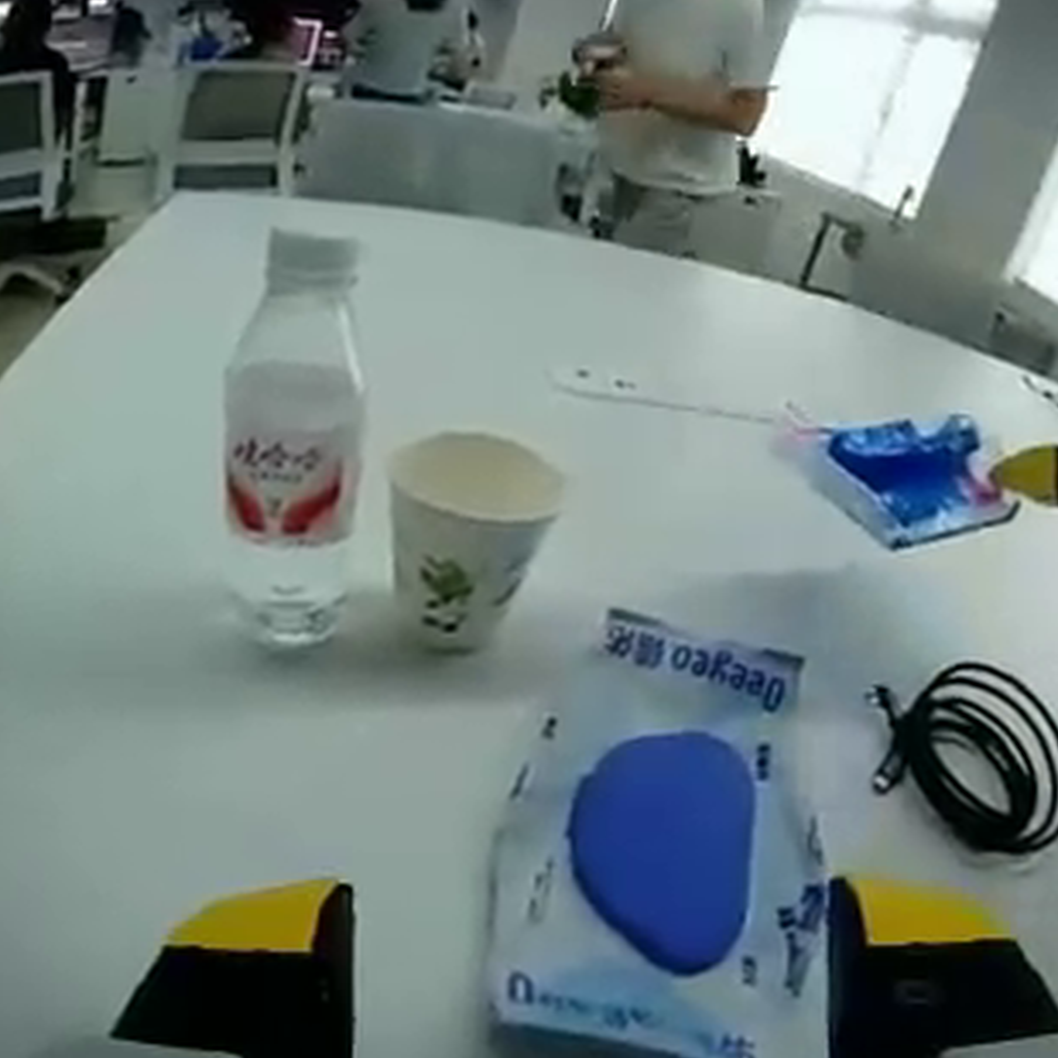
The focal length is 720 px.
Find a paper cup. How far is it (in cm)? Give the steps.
Pixel: (484, 491)
Opposite edges: (477, 436), (477, 645)
Apparent size = 645 - 436 = 209 px
Actual size ≈ 9.3 cm
Distance from the camera = focal length * actual size / apparent size = 720 * 9.3 / 209 = 32.0 cm
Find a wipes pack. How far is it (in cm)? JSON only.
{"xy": [659, 854], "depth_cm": 25.5}
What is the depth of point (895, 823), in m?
0.314
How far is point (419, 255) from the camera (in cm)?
78.4
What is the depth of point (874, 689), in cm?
38.6
